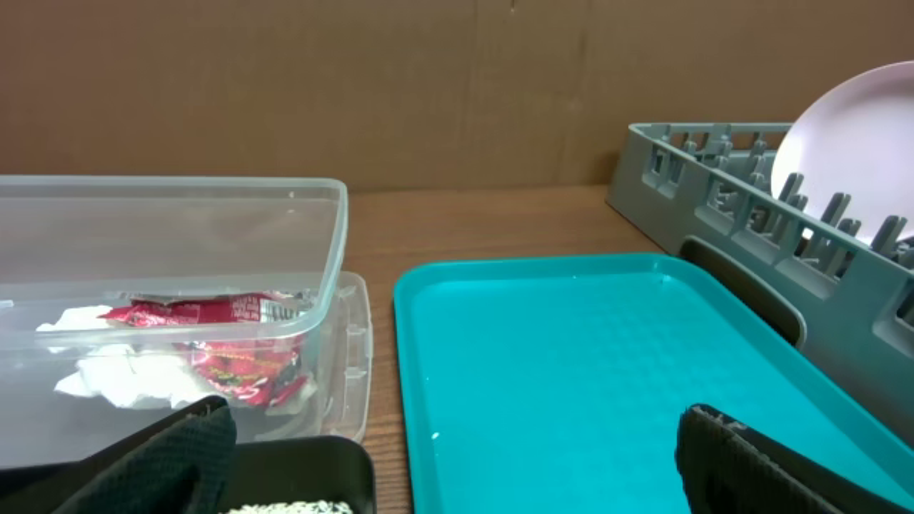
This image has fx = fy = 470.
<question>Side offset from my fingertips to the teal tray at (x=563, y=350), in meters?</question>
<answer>0.081 m to the right</answer>
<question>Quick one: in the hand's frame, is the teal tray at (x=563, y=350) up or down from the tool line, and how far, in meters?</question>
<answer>0.150 m down</answer>
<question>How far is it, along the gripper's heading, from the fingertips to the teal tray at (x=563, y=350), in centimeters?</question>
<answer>22.1 cm</answer>
